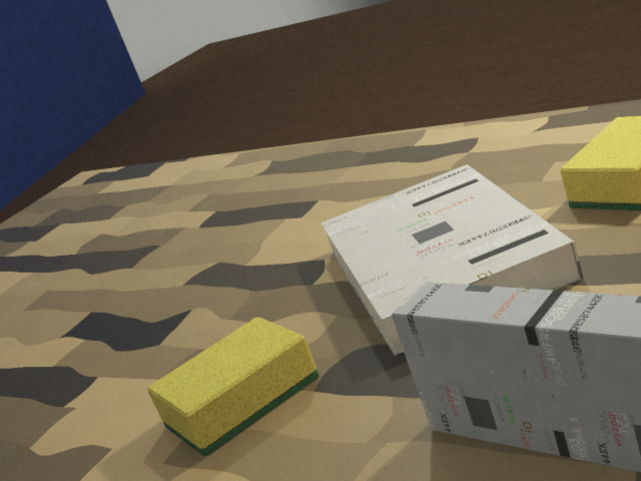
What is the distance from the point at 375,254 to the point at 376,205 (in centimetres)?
11.1

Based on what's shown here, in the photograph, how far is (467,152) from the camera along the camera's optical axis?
1038 millimetres

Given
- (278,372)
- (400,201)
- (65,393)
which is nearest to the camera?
(278,372)

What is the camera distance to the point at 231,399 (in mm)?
660

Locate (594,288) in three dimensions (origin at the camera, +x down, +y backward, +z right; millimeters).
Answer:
(36, -688, 210)

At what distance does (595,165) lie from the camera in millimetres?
789

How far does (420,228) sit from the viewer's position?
80.8 centimetres

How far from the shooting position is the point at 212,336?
83.1 centimetres

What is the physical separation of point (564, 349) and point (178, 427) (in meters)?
0.314

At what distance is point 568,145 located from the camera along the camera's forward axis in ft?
3.140

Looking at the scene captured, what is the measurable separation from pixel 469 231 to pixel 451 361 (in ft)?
0.783

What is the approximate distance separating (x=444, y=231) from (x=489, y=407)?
26.0 cm

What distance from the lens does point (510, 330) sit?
506 millimetres

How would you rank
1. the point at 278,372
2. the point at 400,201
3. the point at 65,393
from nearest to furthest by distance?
the point at 278,372 < the point at 65,393 < the point at 400,201

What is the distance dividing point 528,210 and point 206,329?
1.038ft

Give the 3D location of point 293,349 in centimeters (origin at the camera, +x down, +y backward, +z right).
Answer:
(8.3, -68.6, -2.0)

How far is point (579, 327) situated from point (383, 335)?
26.4 centimetres

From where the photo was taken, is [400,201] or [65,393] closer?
[65,393]

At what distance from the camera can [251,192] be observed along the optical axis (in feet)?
3.833

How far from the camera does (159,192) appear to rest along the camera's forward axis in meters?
1.309

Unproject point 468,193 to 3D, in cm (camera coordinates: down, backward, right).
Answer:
(-4.4, -84.3, 13.9)
